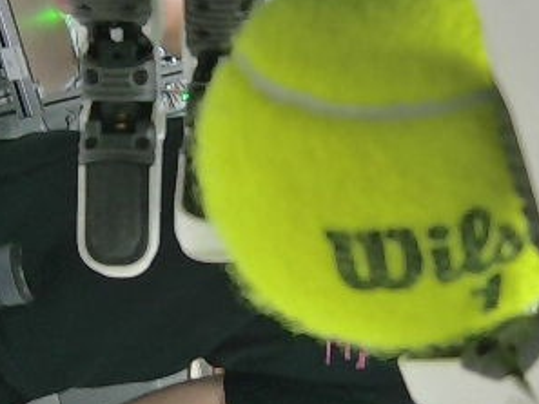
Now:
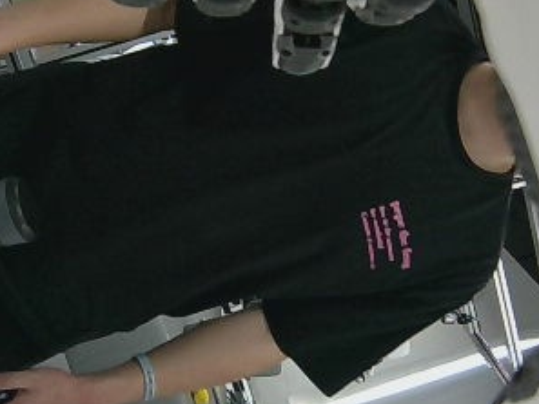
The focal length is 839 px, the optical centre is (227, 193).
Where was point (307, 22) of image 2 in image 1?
moved
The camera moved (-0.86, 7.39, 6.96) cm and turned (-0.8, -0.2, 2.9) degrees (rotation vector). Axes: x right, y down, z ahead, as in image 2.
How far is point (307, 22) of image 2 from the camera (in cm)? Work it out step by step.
Same point in image 1: it moved, so can't triangulate
Depth ≈ 22.4 cm
